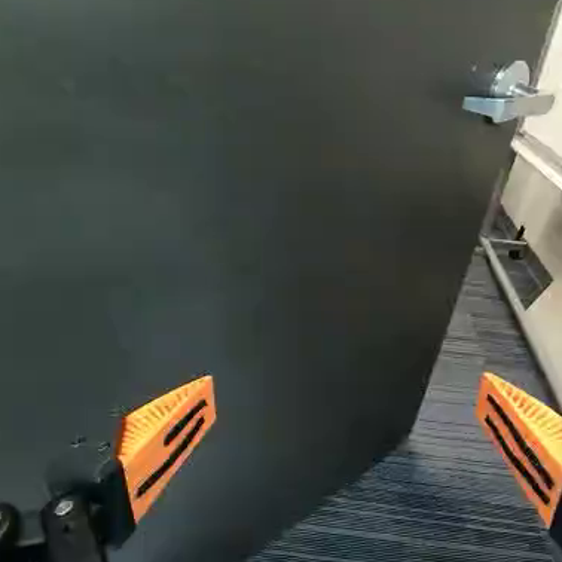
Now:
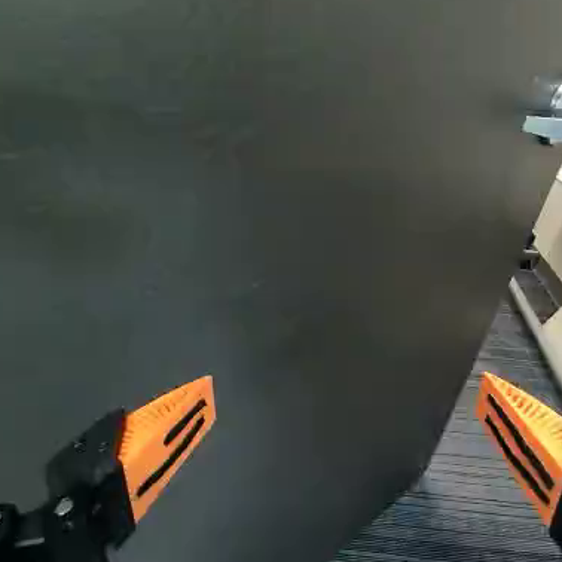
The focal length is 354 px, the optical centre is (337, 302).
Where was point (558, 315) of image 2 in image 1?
[540, 300]
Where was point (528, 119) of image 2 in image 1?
[466, 99]
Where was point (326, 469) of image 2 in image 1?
[314, 405]
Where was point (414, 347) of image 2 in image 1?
[388, 298]
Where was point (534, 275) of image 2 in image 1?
[523, 265]
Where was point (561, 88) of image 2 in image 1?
[498, 75]
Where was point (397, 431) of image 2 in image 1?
[379, 382]
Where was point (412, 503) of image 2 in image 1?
[397, 461]
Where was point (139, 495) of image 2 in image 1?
on the gripper
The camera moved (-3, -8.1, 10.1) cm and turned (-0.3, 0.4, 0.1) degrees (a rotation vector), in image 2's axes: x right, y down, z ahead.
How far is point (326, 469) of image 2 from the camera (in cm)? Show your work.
Same point in image 1: (314, 405)
Lens distortion: small
With the camera's turn undone = (314, 405) rotated by (0.3, -0.4, -0.1) degrees = (312, 403)
Shift in y = 403 - 469 = -66 px
Pixels from centre = 403 - 302 = 101 px
Depth = (focal length * move down - pixels from centre * move ahead) / shift = (354 * (-8.1) - 101 * 10.1) / (-66) = (-2867.4 - 1020.1) / (-66) = -3887.5 / (-66) = 58.9 cm
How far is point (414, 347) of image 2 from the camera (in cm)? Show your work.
Same point in image 1: (388, 298)
Lens distortion: small
With the camera's turn undone = (388, 298) rotated by (0.3, -0.4, -0.1) degrees = (385, 296)
Shift in y = 296 - 347 = -51 px
Pixels from centre = 296 - 302 = -6 px
Depth = (focal length * move down - pixels from centre * move ahead) / shift = (354 * (-8.1) - (-6) * 10.1) / (-51) = (-2867.4 - (-60.6)) / (-51) = -2806.8 / (-51) = 55.0 cm
